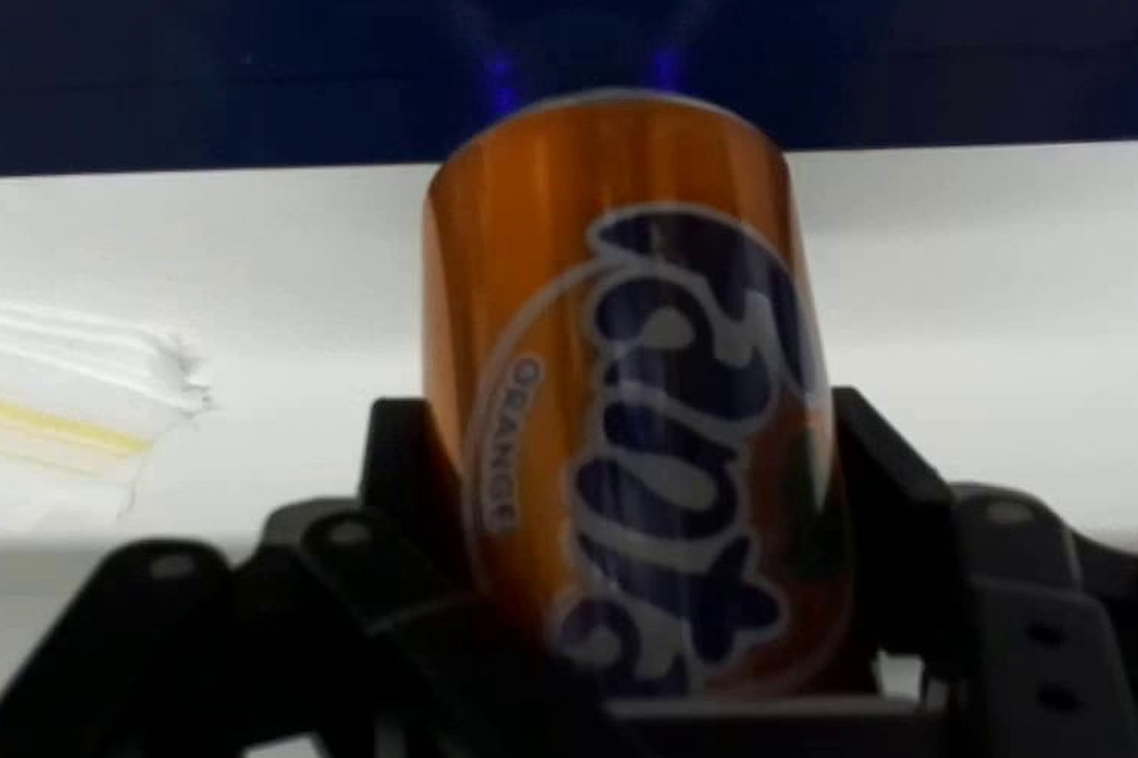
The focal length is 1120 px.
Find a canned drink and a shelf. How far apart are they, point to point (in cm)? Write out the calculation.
Canned drink: pixel (628, 392), depth: about 13.2 cm
Shelf: pixel (1103, 317), depth: about 26.3 cm
Difference across the image: about 13.8 cm
Depth difference = 26.3 - 13.2 = 13.1 cm
Total distance = sqrt(difference across the image^2 + depth difference^2) = sqrt(13.8^2 + 13.1^2) = 19.0 cm
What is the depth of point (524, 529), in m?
0.132
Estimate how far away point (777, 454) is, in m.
0.131
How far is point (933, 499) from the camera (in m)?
0.126
